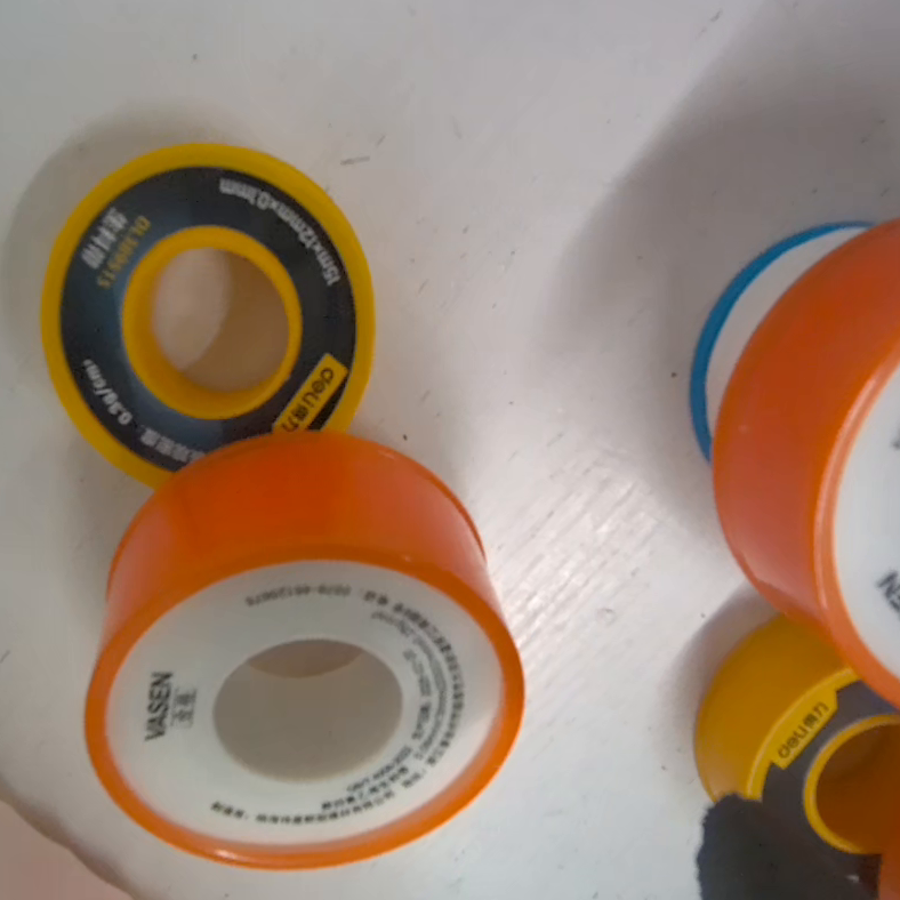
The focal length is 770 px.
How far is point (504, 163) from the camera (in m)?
0.14
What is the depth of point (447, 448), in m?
0.15
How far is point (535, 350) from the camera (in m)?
0.14
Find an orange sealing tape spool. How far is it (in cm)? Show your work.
Position in the image: (280, 750)
Opposite edges: (221, 451), (354, 860)
Size in pixels = √((354 - 221)² + (860 - 451)²) = 430 px
Physical size ≈ 7.2 cm
Distance = focal length × physical size / size in pixels = 770 × 7.2 / 430 = 12.9 cm
